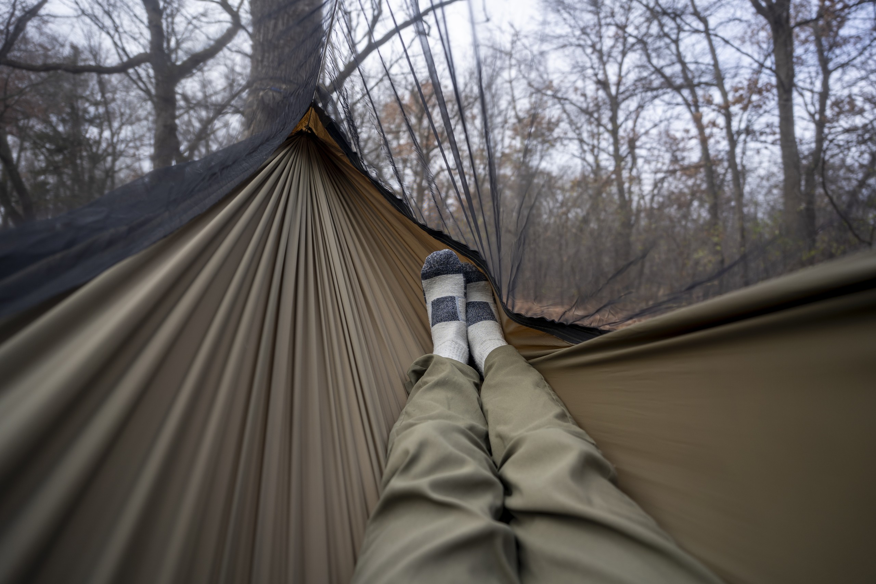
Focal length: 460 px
How wide does the gray and white sock at pixel column 446, row 304 measure (inches)? Use a full sentence.
=> The true width of the gray and white sock at pixel column 446, row 304 is 3 in.
So how far away from us is the gray and white sock at pixel column 446, row 304 in this picture (inches)? Use a full sentence.
=> The gray and white sock at pixel column 446, row 304 appears at a camera distance of 40 in.
